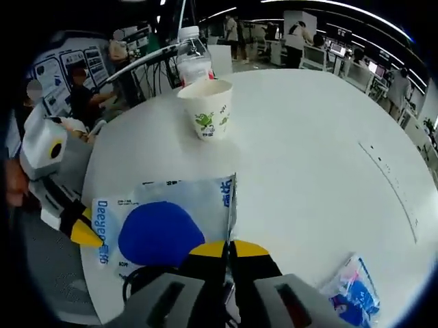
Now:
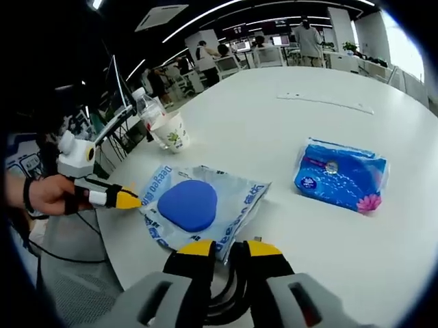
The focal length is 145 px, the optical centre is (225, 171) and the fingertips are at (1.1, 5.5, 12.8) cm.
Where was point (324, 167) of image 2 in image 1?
[335, 306]
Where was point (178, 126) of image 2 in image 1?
[219, 108]
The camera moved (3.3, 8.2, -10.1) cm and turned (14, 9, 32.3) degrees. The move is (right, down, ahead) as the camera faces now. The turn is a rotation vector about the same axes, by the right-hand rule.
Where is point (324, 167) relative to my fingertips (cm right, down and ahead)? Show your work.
Match in image 1: (335, 306)
Lens distortion: too large to triangulate
Depth by eye ≈ 16.3 cm
Right of the camera ≈ 13.3 cm
Down from the camera ≈ -0.6 cm
From the fingertips = (right, down, depth) - fingertips = (13.3, -0.6, 16.3) - (1.1, 5.5, 12.8) = (12.2, -6.1, 3.5) cm
Is that point where the fingertips would close? no
